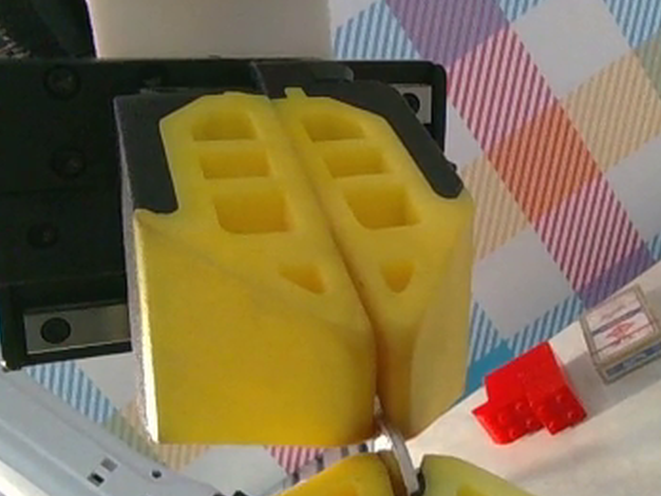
How far does point (312, 489) sit from point (595, 114)? I need it in centimeters. Tell me briefly. Straight line: 69.1 cm.
Camera-to-thin metal key at pixel (396, 447) range? I need it in centimeters. Tell me briefly. Roughly 8.8 cm.
Camera distance of point (312, 489)? I need it in centimeters. Tell me briefly. Roughly 8.2 cm.
